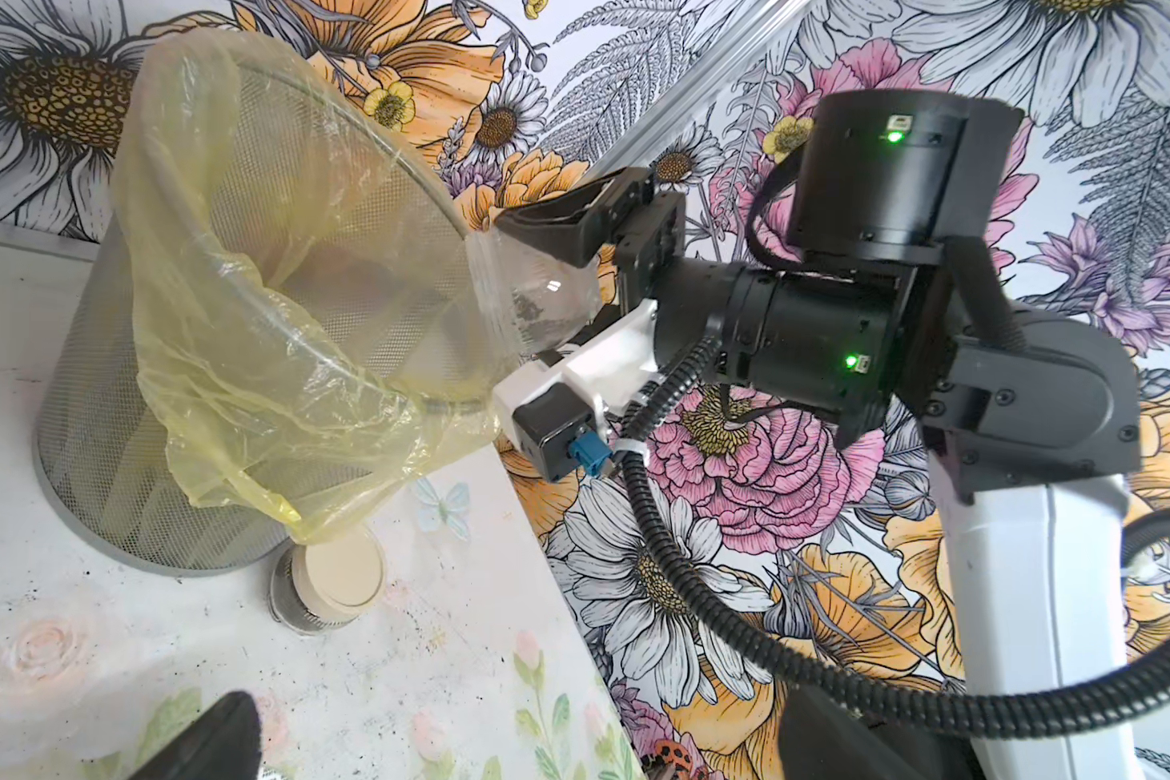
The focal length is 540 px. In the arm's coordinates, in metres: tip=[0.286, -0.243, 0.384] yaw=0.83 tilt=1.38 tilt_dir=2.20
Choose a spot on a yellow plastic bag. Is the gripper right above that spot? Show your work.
Yellow plastic bag: pixel (328, 345)
Going straight down, the gripper lands: below the picture
Gap right in the picture ≈ -0.032 m
Gap up in the picture ≈ 0.168 m
Picture right, in the arm's axes = (cos(yaw), sin(yaw)) = (cos(0.83), sin(0.83)) = (0.675, 0.738)
Picture up, in the arm's axes = (-sin(yaw), cos(yaw)) = (-0.738, 0.675)
Move = gap right × picture right + gap up × picture up = -0.032 × (0.675, 0.738) + 0.168 × (-0.738, 0.675) = (-0.146, 0.090) m
Target = tip + move = (0.286, -0.243) + (-0.146, 0.090) = (0.140, -0.153) m
Length of the move = √((-0.146)² + 0.090²) = 0.172 m
Lined up (within 0.02 m)? 0.172 ≥ 0.02, so no
